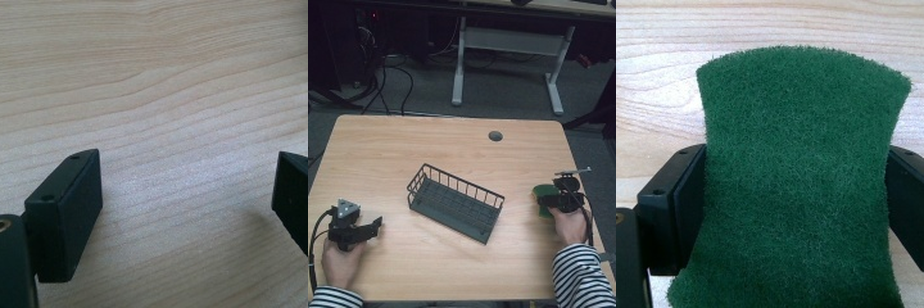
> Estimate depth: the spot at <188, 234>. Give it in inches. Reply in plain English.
Its depth is about 4.2 inches.
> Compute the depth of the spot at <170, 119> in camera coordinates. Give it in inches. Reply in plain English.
The depth is 5.2 inches.
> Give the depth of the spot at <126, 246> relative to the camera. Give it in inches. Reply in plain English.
Approximately 4.1 inches.
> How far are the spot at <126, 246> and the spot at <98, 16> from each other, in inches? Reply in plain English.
Around 5.3 inches.
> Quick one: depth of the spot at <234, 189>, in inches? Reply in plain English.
Around 4.6 inches.
